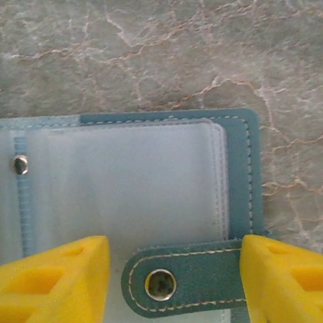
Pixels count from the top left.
### How far away from the fingertips is the teal snap strap located at 187,281?
1.0 cm

